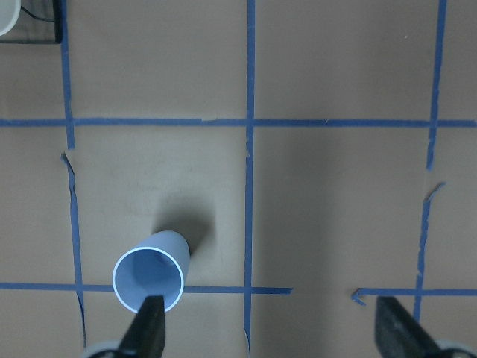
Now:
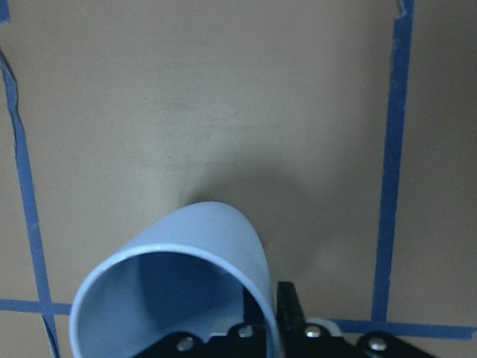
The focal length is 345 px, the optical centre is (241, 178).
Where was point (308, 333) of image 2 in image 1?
on the gripper
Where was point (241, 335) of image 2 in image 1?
on the gripper
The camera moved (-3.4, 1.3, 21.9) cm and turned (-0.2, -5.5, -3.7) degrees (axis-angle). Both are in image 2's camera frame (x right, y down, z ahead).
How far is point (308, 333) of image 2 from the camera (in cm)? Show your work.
Match in image 1: it moves with the camera, so can't triangulate
Depth ≈ 11.2 cm
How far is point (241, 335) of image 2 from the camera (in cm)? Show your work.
Match in image 1: it moves with the camera, so can't triangulate
Depth ≈ 11.1 cm
